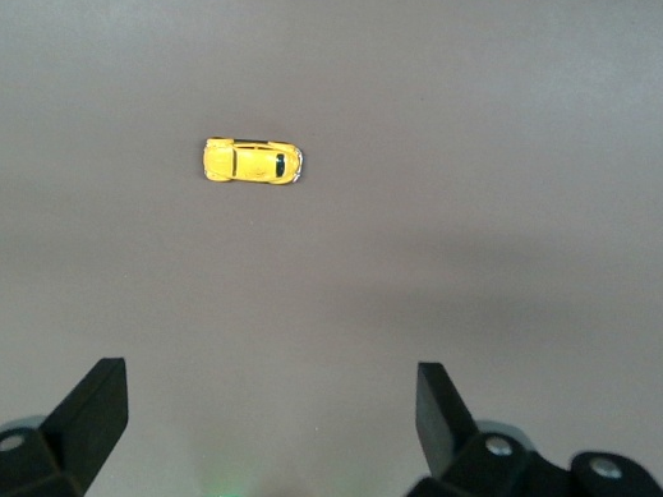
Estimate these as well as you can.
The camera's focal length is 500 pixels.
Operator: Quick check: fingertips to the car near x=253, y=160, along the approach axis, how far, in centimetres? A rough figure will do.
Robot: 38
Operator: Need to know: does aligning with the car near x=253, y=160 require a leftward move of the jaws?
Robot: Yes.
